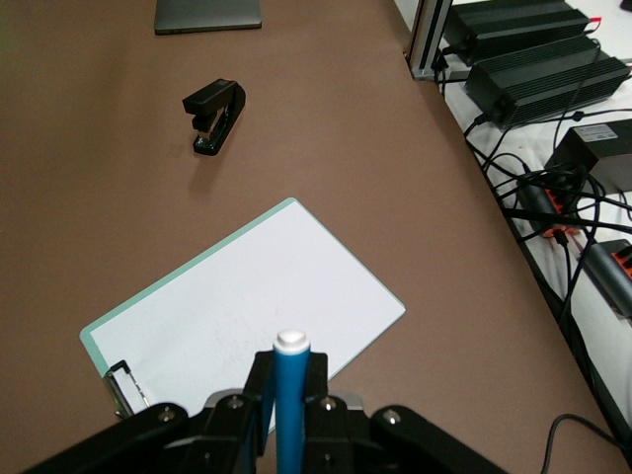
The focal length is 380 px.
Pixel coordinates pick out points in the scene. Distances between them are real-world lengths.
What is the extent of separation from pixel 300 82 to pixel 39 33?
532 mm

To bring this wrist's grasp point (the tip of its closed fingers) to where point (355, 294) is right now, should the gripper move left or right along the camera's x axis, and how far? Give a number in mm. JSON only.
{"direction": "right", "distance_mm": 56}

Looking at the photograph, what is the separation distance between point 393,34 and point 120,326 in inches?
28.56

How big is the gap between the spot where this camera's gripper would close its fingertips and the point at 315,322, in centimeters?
28.2

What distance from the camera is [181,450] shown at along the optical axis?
0.346 ft

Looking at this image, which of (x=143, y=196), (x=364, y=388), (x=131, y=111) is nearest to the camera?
(x=364, y=388)

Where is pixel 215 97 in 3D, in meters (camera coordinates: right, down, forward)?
(-0.146, -0.202, 0.543)

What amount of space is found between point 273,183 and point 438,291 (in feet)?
0.895

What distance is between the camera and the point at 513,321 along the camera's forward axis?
17.81 inches

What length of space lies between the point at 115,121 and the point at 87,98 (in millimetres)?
85

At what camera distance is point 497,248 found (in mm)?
506

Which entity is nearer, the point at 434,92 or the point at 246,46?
the point at 434,92

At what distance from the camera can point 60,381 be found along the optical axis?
0.402 metres

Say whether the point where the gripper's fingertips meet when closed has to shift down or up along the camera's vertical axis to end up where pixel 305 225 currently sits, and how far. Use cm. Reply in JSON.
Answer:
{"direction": "up", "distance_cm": 7.7}

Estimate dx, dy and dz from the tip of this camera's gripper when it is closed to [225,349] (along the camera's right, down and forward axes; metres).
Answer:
(-0.092, 0.063, 0.259)

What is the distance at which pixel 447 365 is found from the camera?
1.386 feet

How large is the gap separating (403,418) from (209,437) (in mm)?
53

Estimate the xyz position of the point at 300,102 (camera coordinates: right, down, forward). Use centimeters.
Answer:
(-3.0, -23.4, 65.3)

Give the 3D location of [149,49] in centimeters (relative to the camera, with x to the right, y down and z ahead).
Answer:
(-32.2, -36.1, 72.3)

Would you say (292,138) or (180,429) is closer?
(180,429)

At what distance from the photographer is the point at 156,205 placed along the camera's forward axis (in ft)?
1.731

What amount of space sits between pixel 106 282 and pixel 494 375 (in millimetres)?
466

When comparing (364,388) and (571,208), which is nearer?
(364,388)

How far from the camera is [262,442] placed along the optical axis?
0.424 feet

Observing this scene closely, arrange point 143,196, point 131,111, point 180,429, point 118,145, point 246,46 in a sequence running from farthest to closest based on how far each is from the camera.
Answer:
point 246,46 → point 131,111 → point 118,145 → point 143,196 → point 180,429

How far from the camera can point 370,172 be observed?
571 millimetres

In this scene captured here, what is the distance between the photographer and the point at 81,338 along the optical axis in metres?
0.425
